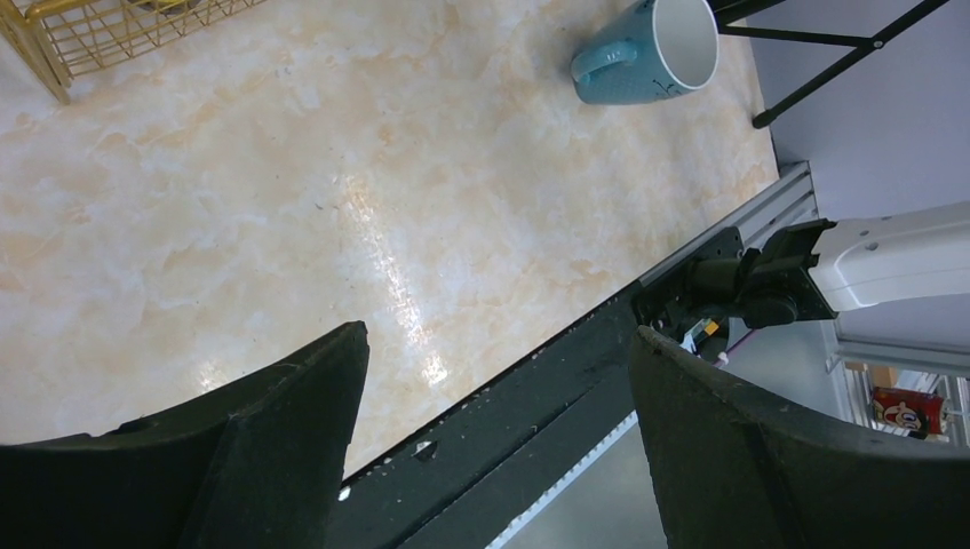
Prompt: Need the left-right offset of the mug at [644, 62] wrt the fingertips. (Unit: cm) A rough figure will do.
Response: Right: 11 centimetres.

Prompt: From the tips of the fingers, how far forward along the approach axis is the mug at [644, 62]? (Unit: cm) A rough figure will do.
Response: 28 centimetres.

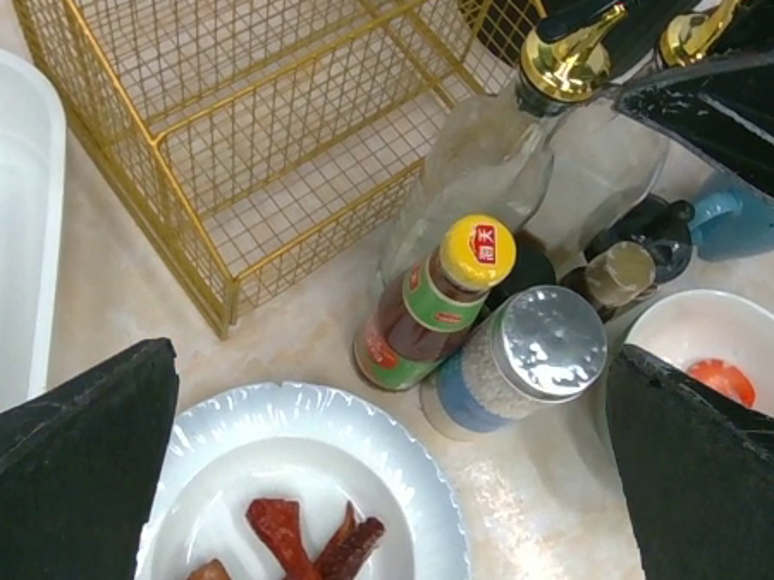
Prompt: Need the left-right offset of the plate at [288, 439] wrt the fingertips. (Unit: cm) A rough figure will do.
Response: Left: 6 centimetres.

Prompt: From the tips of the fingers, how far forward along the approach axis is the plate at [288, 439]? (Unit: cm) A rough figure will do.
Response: 12 centimetres.

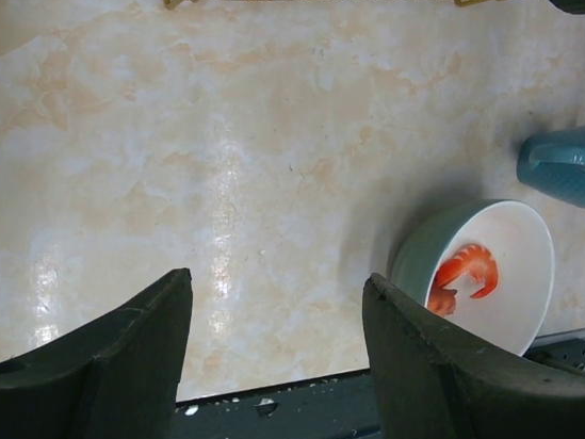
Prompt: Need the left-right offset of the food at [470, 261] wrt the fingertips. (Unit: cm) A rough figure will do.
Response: Right: 18 centimetres.

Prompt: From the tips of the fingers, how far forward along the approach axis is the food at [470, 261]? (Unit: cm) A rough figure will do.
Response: 17 centimetres.

